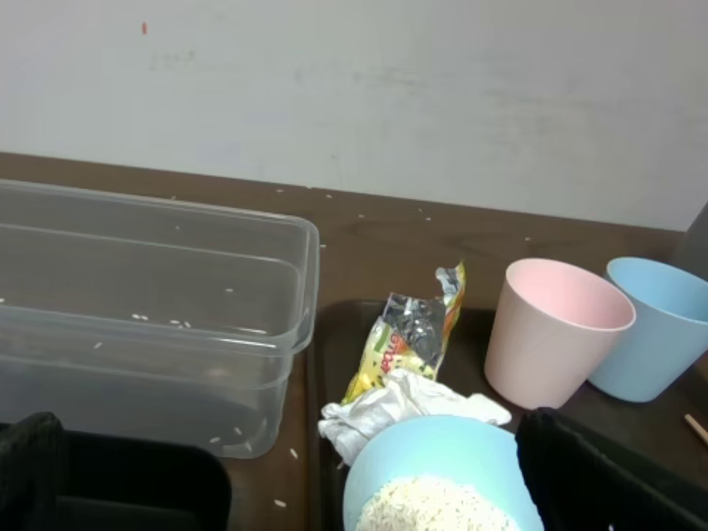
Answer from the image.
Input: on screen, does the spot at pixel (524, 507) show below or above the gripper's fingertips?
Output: below
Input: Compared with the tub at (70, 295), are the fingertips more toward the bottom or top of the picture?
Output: bottom
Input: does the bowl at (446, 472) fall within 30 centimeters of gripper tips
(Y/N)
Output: Y
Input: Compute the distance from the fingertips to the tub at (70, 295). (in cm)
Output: 31.6
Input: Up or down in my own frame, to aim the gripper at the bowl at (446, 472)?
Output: down
